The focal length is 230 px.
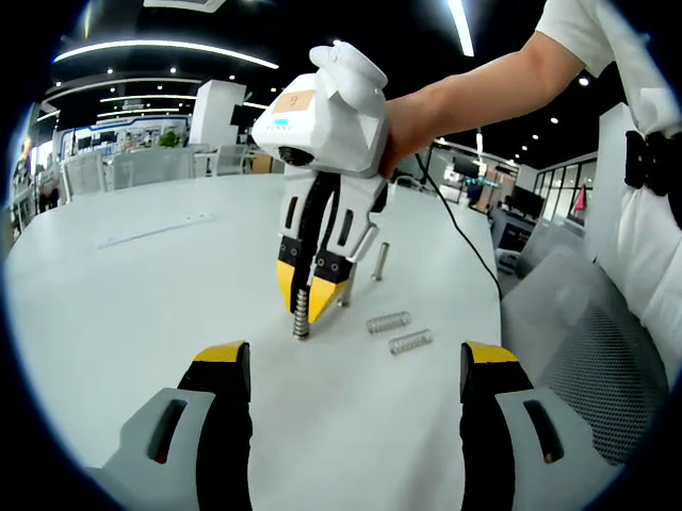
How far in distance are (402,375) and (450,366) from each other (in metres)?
0.058

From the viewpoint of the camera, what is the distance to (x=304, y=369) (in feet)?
0.564

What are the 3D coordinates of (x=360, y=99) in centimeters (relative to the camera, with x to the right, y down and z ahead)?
(0.5, -7.8, 9.9)

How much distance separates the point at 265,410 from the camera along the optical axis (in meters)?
0.127

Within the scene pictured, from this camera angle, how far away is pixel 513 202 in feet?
8.445

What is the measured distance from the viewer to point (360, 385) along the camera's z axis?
0.549 feet

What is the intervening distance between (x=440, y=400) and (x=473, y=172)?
440.9cm

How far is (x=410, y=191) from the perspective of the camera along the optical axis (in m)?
1.671

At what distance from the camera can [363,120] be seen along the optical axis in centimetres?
11.9

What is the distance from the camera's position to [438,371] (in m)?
0.192

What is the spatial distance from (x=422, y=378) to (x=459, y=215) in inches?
43.19

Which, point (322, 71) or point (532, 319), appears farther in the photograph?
point (532, 319)

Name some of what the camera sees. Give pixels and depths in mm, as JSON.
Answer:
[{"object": "coil", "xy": [301, 311], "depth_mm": 188}]

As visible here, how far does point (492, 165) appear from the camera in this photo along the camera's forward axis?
5.040 meters

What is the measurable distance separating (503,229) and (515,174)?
14.204 ft

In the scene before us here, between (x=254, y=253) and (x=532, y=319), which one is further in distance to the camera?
(x=254, y=253)

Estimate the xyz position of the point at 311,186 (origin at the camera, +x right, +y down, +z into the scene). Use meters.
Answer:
(-0.030, -0.049, 0.171)
